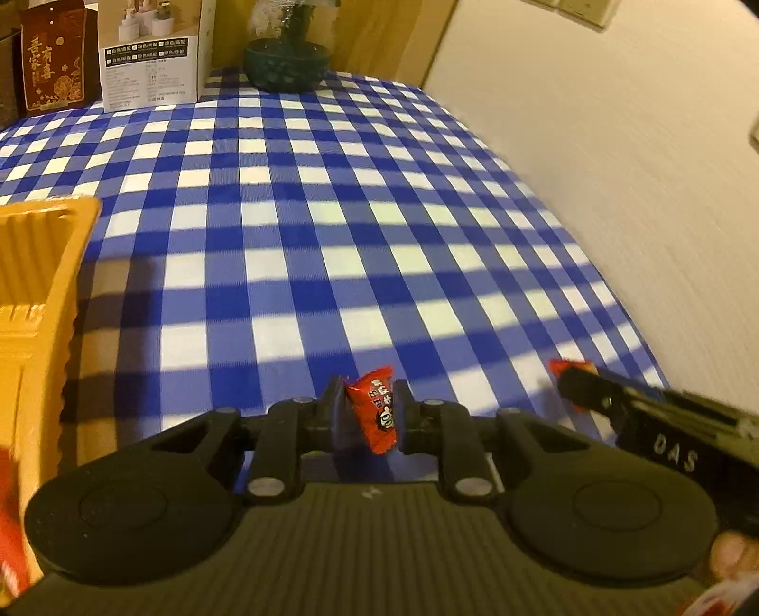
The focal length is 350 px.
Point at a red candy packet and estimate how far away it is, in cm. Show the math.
Location: (376, 409)
Edges: (366, 373), (394, 446)
Size in the image = sqrt((394 - 366)**2 + (446 - 373)**2) = 78 px
Real size ~ 3.4 cm
Distance = focal length * real size / size in the image = 350 * 3.4 / 78 = 15.3 cm
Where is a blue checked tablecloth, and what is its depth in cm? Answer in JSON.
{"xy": [333, 199], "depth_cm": 29.2}
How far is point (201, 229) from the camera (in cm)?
23.3
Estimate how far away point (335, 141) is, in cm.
36.1
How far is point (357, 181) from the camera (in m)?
0.319
